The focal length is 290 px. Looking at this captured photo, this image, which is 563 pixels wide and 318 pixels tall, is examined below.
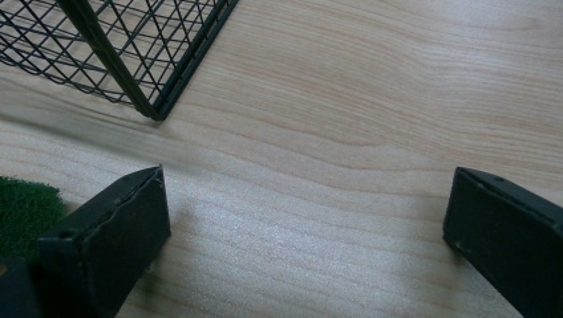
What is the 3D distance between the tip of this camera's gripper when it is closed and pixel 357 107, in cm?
3.8

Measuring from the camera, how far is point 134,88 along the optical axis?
9.4 cm

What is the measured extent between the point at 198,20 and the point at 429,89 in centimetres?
11.2

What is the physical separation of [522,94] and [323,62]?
85mm

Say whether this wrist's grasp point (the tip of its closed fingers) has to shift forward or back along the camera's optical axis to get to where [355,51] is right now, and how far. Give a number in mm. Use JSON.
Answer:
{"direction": "forward", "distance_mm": 20}

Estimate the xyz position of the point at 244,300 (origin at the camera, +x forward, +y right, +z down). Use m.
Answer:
(0.087, -0.011, 0.042)

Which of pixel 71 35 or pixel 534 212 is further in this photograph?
pixel 71 35

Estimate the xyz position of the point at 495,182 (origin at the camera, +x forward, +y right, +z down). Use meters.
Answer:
(0.072, 0.054, 0.006)

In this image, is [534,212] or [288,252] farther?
[288,252]

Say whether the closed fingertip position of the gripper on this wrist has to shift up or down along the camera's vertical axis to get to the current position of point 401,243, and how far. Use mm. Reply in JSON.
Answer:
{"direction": "down", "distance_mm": 19}

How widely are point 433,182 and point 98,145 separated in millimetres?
126

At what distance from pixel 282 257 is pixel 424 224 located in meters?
0.049

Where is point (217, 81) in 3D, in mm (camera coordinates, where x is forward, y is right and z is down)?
(125, -27, -34)

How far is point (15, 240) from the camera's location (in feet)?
0.250

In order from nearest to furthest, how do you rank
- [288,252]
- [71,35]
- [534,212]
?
[534,212]
[288,252]
[71,35]

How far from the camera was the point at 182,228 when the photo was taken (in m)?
0.096

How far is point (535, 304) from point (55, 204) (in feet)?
0.423

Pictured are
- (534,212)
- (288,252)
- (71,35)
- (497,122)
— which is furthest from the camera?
(71,35)

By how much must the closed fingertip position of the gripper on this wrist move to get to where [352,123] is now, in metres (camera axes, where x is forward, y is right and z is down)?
(0.002, 0.020, -0.023)

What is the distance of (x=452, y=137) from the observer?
0.112 metres

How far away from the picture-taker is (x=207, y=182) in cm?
10.4

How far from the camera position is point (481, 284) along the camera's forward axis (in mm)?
88

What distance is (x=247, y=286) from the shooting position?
0.088m

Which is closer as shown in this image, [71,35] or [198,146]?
[198,146]

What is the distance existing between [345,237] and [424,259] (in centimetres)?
2.5

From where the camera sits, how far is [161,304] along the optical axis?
8.6cm

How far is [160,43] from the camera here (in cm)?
13.4
